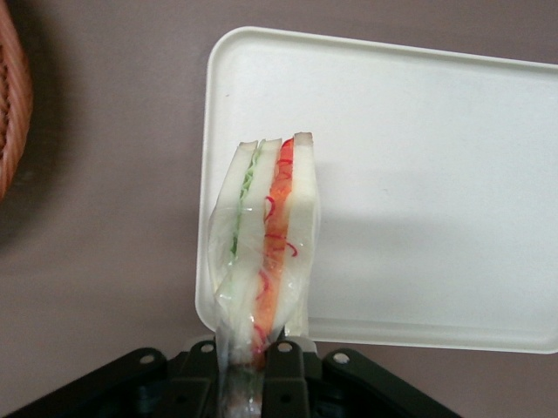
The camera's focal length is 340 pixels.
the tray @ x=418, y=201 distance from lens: 31 cm
